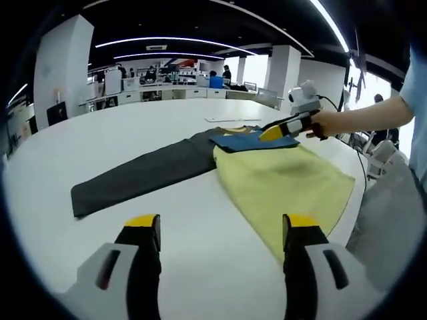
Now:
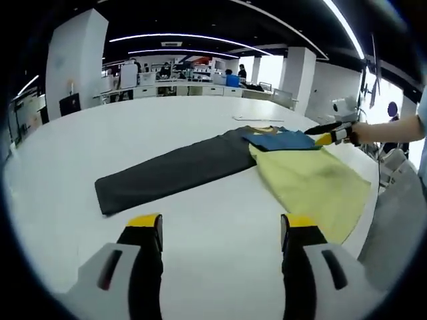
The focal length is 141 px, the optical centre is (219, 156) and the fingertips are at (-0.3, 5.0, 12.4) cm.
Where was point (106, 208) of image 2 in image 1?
[78, 211]
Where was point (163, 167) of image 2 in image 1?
[130, 172]
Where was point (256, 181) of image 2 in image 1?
[217, 183]
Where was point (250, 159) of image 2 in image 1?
[211, 161]
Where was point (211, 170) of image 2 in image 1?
[172, 173]
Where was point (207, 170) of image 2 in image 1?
[168, 173]
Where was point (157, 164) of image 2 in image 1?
[125, 169]
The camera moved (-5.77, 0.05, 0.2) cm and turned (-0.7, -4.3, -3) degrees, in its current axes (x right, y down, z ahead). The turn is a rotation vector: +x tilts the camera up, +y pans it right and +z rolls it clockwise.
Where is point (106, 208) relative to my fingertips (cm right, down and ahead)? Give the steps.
Match in image 1: (78, 211)
Lens distortion: too large to triangulate
Depth by eye ≈ 14.4 cm
Right of the camera ≈ -16.4 cm
Down from the camera ≈ 7.4 cm
From the fingertips = (right, down, depth) - fingertips = (-16.4, 7.4, 14.4) - (-0.3, 5.0, 12.4) = (-16.1, 2.4, 2.0) cm
Between the fingers? no
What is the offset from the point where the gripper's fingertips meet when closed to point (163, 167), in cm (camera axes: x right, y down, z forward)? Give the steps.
Match in image 1: (130, 172)
Lens distortion: too large to triangulate
Depth by eye ≈ 24.3 cm
Right of the camera ≈ -10.3 cm
Down from the camera ≈ 2.0 cm
From the fingertips = (right, down, depth) - fingertips = (-10.3, 2.0, 24.3) - (-0.3, 5.0, 12.4) = (-10.0, -3.0, 11.9) cm
Between the fingers? no
